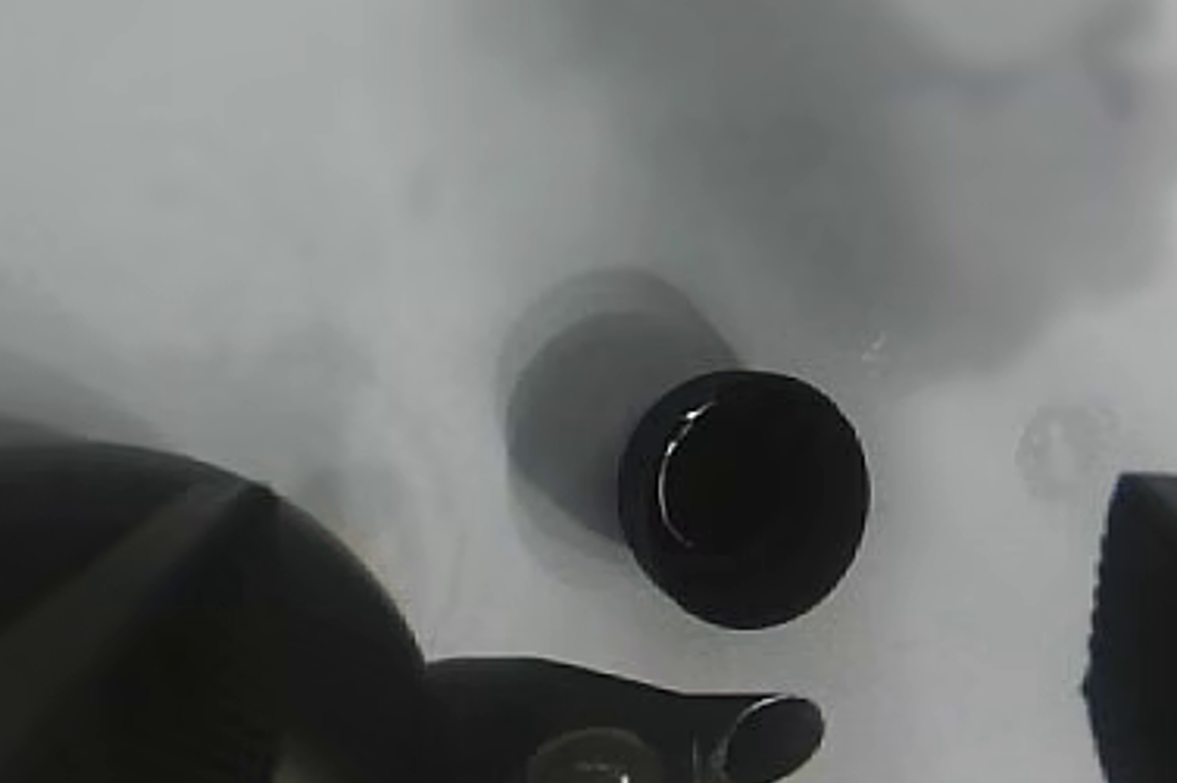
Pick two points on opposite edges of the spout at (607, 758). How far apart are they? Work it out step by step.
Physical size ≈ 6.1 cm
Edges: (435, 745), (787, 773)
Size in the image = √((787 − 435)² + (773 − 745)²) = 353 px
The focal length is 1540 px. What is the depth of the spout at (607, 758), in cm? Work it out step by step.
Depth = focal length × physical size / size in the image = 1540 × 6.1 / 353 = 26.6 cm
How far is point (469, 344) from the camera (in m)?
0.329
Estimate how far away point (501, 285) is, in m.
0.332
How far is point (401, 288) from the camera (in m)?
0.323
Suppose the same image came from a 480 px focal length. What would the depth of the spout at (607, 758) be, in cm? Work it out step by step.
Depth = focal length × physical size / size in the image = 480 × 6.1 / 353 = 8.3 cm
